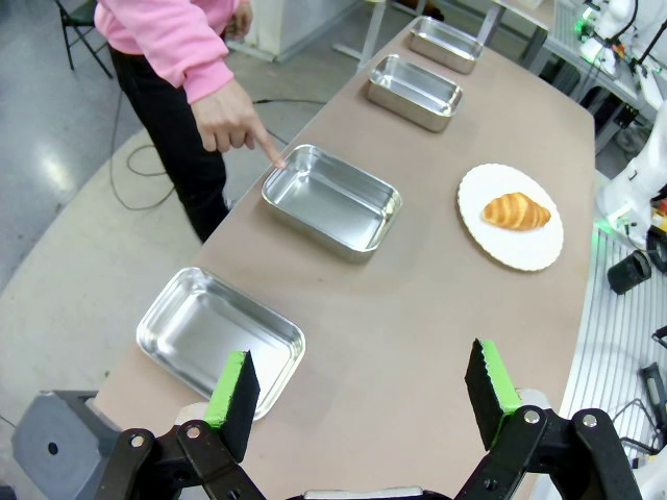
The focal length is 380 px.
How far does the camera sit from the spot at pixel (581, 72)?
Close to 151.0 centimetres.
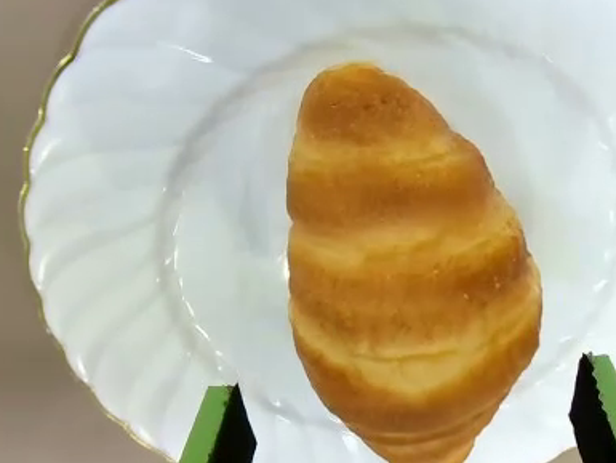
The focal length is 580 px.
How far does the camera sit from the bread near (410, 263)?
Close to 12.8 centimetres.
